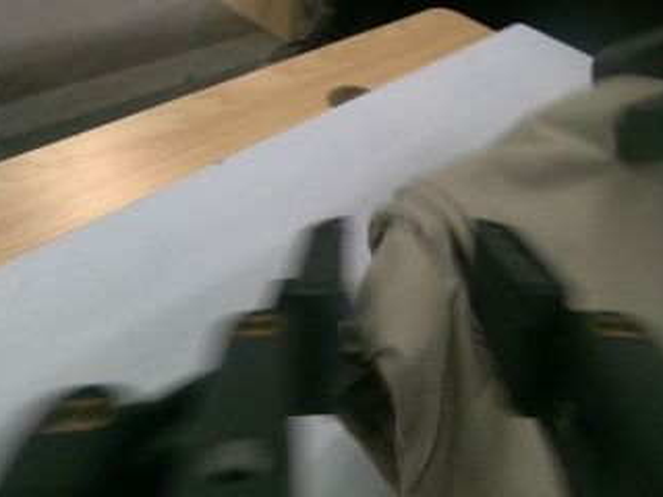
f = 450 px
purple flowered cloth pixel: purple flowered cloth not visible
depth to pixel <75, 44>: 65.0 inches
